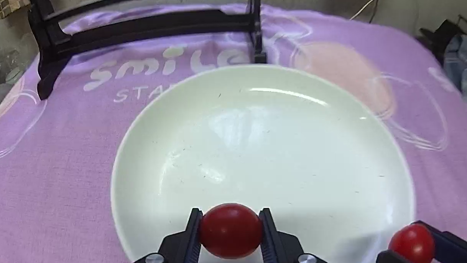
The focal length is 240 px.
Give your best guess for how wide the red tomato at (230, 230) is.
~29mm
Could you tell me how far apart the white plate at (272, 143) and the red tomato at (230, 230) really are?
~134mm
If I'm looking through this camera, how far away is the red tomato at (230, 230)?
~102mm
